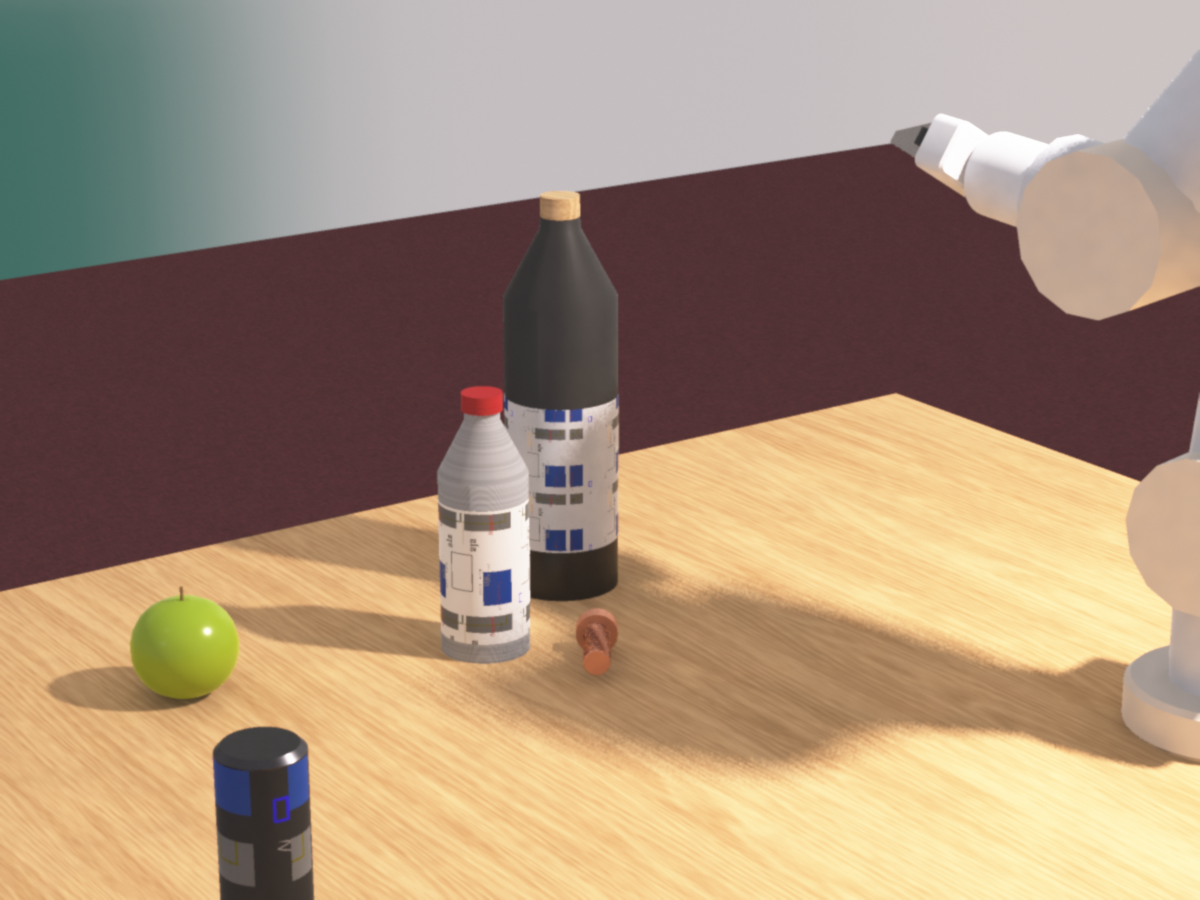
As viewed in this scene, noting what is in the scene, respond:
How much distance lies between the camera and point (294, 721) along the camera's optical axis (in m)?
1.820

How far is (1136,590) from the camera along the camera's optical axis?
205.3cm

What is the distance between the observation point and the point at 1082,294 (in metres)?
1.675

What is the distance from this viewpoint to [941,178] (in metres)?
1.808

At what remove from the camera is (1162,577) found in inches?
68.80

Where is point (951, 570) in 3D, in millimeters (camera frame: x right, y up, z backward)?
(280, -96, -2096)

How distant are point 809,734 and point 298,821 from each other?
457 millimetres

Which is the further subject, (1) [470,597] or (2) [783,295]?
(2) [783,295]

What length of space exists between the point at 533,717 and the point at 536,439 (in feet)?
0.849

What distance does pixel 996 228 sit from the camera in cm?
678.3

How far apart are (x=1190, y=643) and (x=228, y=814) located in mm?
681

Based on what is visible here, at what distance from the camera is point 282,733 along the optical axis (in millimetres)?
1478

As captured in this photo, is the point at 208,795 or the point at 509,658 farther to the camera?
the point at 509,658

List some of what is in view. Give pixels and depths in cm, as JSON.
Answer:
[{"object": "bolt", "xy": [596, 639], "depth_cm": 189.7}]

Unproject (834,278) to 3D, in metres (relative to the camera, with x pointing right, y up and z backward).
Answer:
(0.562, 0.411, -6.298)

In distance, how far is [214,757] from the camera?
1457 mm

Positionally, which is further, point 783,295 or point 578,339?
point 783,295

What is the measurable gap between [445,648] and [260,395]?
3.525 metres
